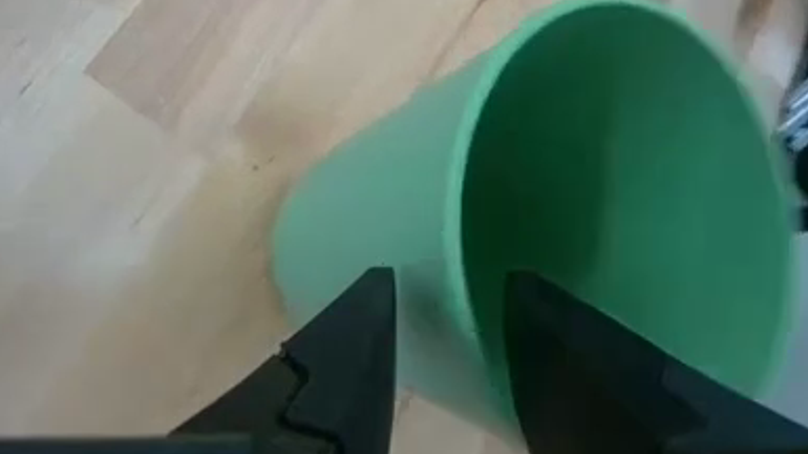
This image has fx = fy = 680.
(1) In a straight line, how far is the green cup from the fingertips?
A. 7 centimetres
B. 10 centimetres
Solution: A. 7 centimetres
